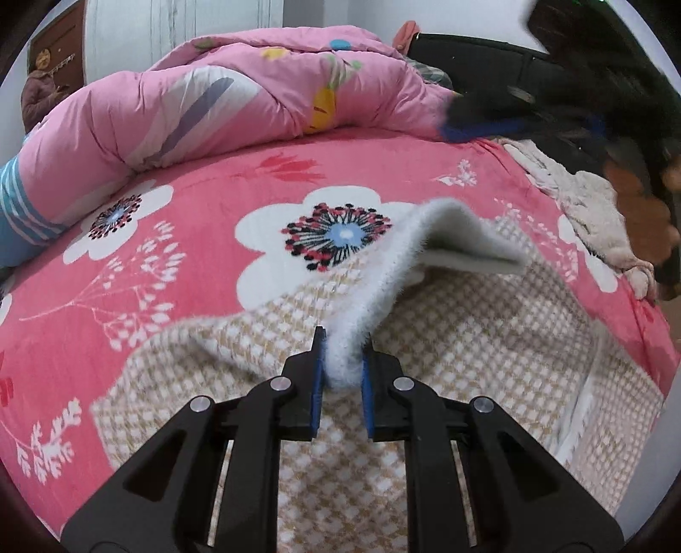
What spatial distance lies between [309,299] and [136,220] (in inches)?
13.72

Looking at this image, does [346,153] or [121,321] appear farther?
[346,153]

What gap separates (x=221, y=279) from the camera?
9.56 inches

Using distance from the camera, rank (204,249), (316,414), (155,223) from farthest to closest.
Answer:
(155,223)
(204,249)
(316,414)

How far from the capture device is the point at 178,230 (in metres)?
0.30

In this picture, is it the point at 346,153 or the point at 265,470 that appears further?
the point at 346,153

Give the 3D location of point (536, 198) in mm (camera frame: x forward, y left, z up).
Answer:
(422, -408, 153)

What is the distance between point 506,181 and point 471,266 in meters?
0.43

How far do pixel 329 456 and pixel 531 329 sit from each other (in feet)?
0.61

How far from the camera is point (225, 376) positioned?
0.488 feet

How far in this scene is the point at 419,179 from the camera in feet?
1.35

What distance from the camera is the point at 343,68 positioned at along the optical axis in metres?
0.45

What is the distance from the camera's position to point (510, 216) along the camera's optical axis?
0.35m

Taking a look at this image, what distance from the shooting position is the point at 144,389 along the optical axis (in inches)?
5.23

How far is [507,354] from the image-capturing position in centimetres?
16.3

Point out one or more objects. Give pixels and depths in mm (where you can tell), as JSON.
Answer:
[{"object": "pink flowered bed sheet", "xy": [204, 297], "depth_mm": 226}, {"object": "beige-and-white checked garment", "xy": [489, 340], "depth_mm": 169}, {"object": "cream fleecy cloth", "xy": [596, 212]}, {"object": "rolled pink quilt", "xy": [221, 98], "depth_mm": 381}]

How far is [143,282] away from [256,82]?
43.7 centimetres

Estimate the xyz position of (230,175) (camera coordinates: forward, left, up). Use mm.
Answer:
(398, 192, 163)
